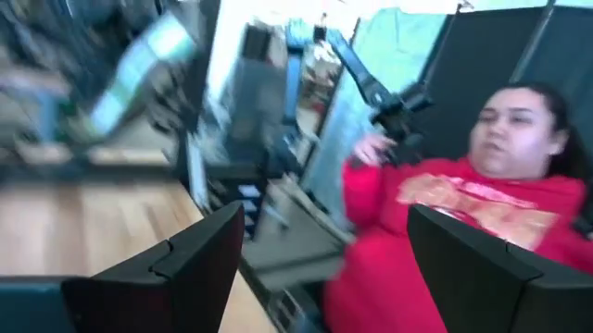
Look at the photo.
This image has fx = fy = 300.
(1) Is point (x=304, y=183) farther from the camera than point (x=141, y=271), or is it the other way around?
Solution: point (x=304, y=183)
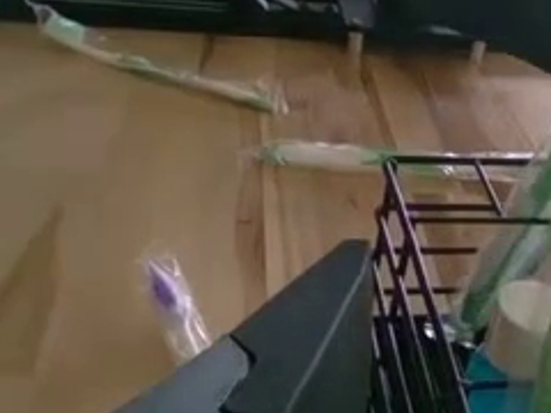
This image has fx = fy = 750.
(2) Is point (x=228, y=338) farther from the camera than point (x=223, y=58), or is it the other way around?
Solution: point (x=223, y=58)
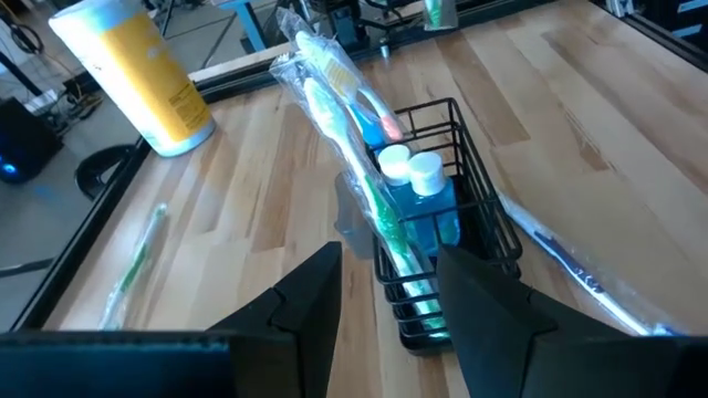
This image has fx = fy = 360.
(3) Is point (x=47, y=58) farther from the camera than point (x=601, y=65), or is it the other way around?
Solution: point (x=47, y=58)
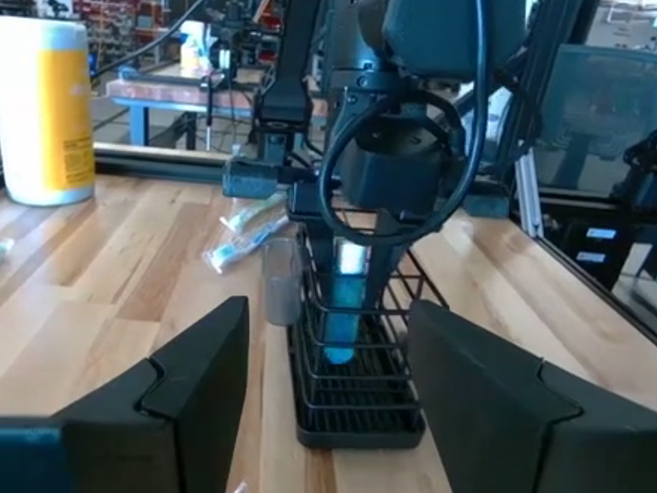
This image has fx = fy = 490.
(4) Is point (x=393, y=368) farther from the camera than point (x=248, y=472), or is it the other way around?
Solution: point (x=393, y=368)
